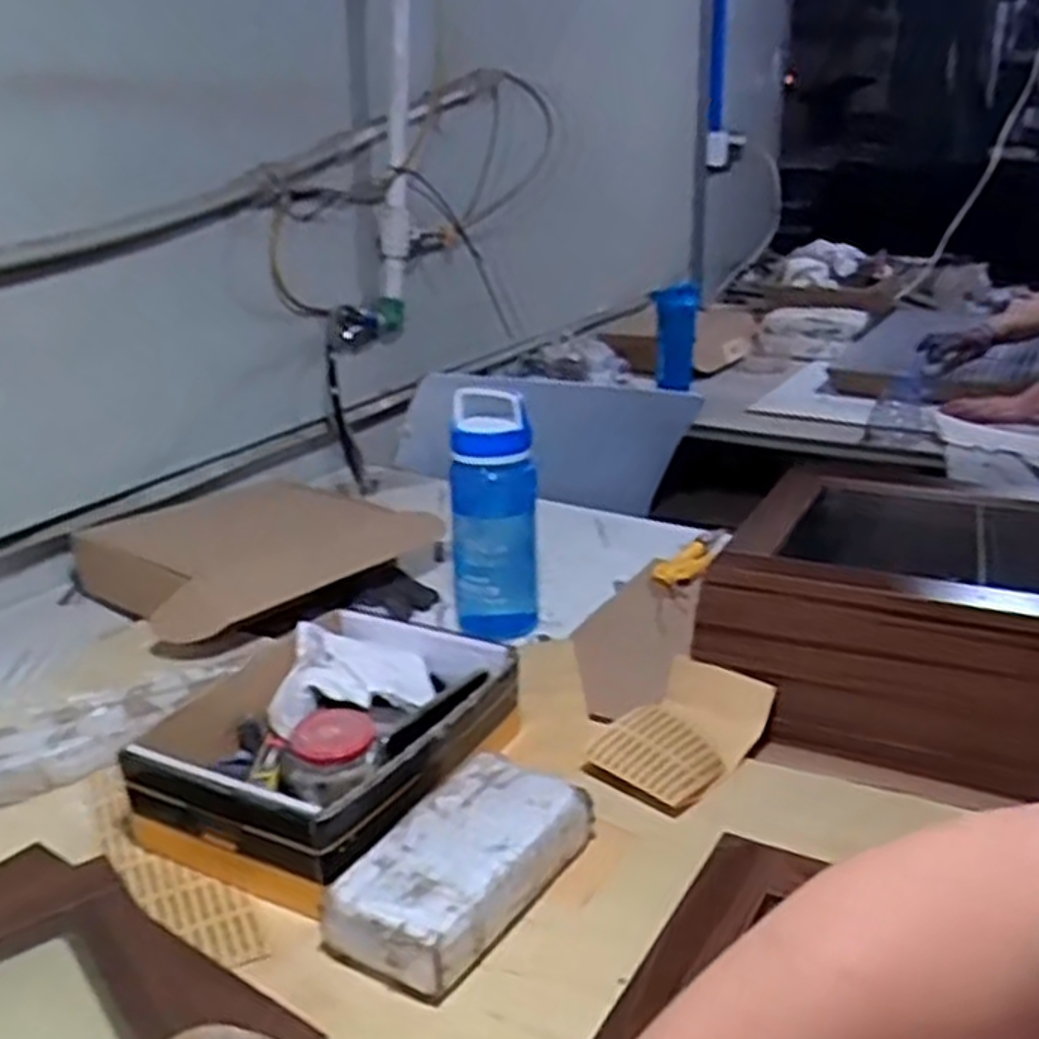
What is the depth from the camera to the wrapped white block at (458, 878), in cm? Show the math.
Edge pixels: (550, 775), (365, 973)
True size across the view ~ 20.6 cm
Apparent size = sqrt((550 - 365)**2 + (973 - 775)**2) = 271 px
Focal length ~ 1000 px
Distance from the camera = focal length * true size / apparent size = 1000 * 20.6 / 271 = 76.0 cm
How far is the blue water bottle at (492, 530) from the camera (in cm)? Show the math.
Edge pixels: (494, 387), (492, 641)
True size across the view ~ 29.6 cm
Apparent size = sqrt((494 - 492)**2 + (641 - 387)**2) = 254 px
Distance from the camera = focal length * true size / apparent size = 1000 * 29.6 / 254 = 116.5 cm
